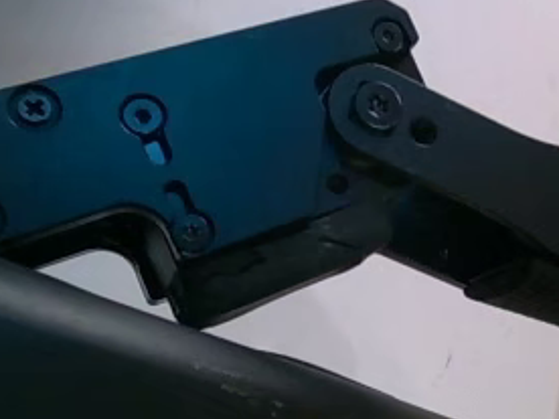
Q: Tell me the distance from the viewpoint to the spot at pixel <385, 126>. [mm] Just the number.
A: 83
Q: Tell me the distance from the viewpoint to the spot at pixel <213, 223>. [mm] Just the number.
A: 81
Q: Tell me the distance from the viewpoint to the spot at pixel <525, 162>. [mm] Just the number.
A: 86
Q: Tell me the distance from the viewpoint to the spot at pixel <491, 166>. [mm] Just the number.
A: 85
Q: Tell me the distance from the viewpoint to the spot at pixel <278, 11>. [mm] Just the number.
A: 286
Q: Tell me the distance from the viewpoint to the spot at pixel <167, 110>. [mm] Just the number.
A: 82
